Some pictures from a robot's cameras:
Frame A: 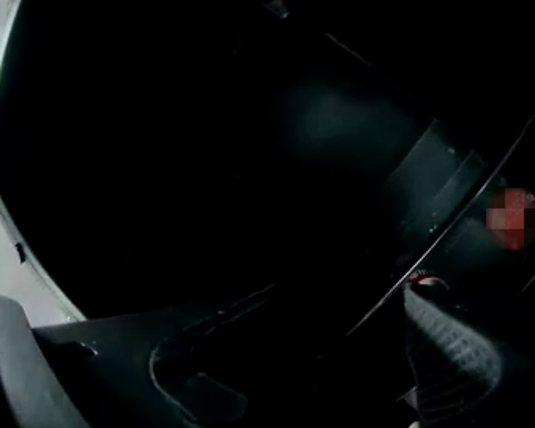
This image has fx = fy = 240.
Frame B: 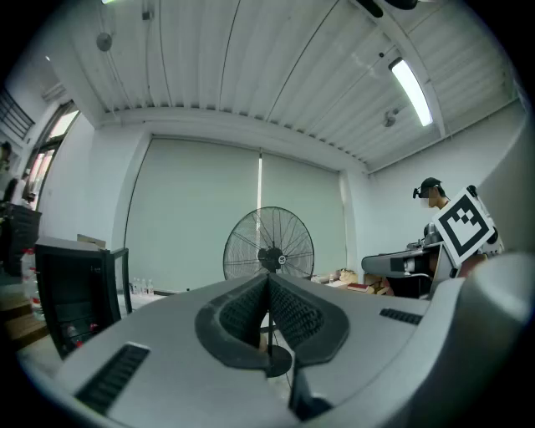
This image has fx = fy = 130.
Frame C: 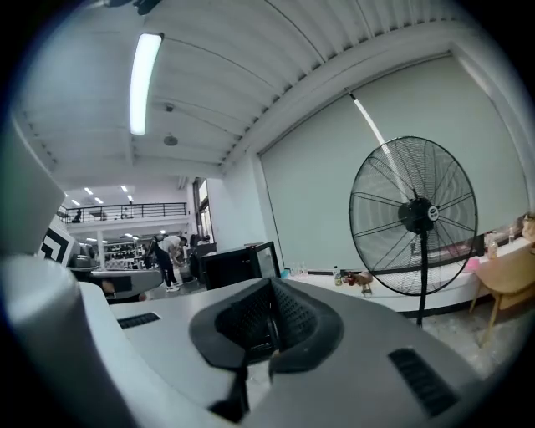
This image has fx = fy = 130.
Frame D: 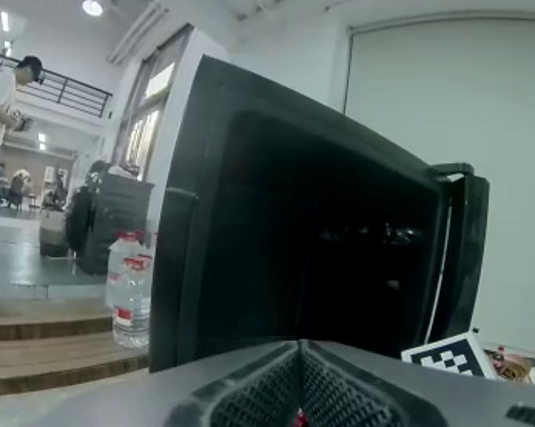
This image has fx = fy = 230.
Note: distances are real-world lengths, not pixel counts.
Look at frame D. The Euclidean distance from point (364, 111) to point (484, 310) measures 158 centimeters.
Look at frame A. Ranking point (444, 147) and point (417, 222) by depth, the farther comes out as point (417, 222).
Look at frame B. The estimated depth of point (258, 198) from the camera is 197 centimeters.
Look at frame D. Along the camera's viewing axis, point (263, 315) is 54 centimeters out.
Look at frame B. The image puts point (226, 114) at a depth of 173 centimeters.
